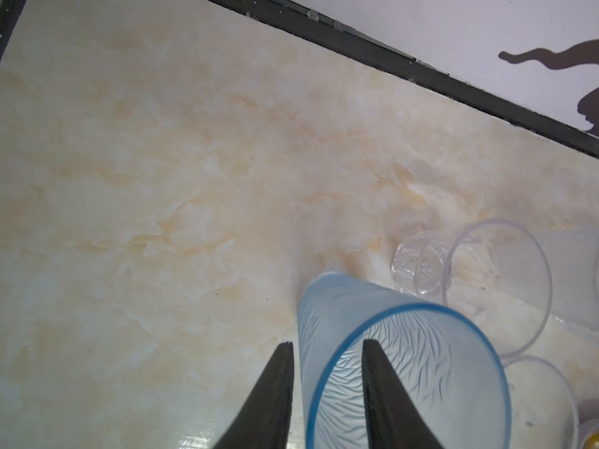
What distance separates pixel (441, 67) from the camera?
[A] 0.262 m
[B] 0.131 m
[C] 0.185 m
[D] 0.092 m
A
Of pixel (306, 21) and pixel (51, 118), which lies nearer to the camera?
[A] pixel (306, 21)
[B] pixel (51, 118)
B
Tell me the distance between the camera and pixel (275, 118).
[A] 0.050 m
[B] 0.107 m
[C] 0.231 m
C
